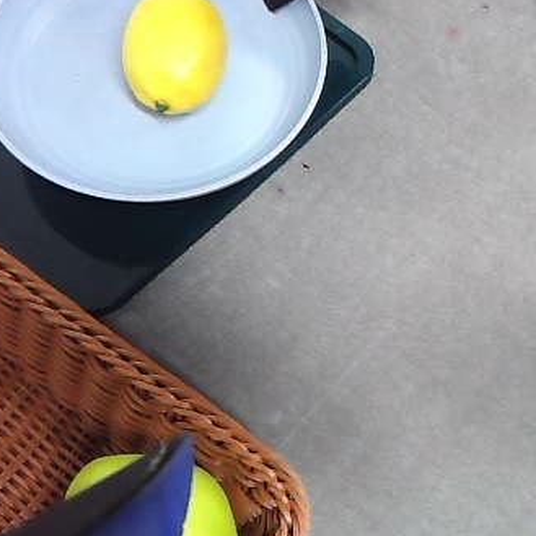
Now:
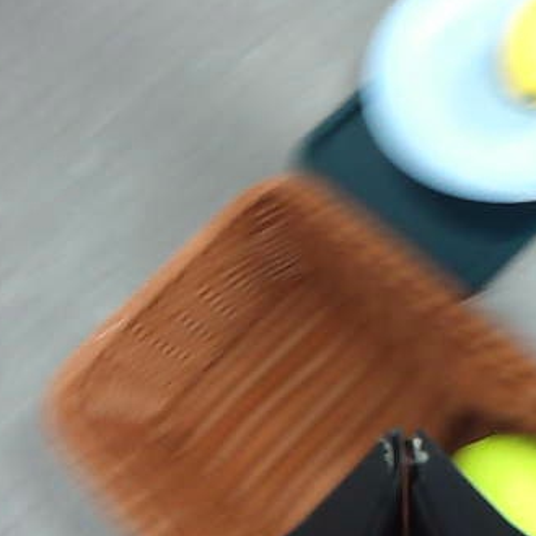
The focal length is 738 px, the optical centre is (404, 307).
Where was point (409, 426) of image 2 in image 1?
[29, 449]
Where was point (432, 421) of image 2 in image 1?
[55, 442]
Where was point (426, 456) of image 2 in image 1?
on the gripper
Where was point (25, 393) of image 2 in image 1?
out of view
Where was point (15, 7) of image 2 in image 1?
out of view
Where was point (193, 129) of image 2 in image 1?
out of view
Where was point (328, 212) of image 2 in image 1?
out of view
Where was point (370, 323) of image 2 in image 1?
out of view
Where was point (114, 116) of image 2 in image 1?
out of view
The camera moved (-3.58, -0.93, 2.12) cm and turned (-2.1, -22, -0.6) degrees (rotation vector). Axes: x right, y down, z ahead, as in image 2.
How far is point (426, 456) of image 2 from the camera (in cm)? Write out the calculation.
In image 1: it moves with the camera, so can't triangulate
Depth by eye ≈ 12.0 cm
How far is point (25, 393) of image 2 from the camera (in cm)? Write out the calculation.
In image 1: out of view, so can't triangulate
Depth by eye ≈ 48.2 cm
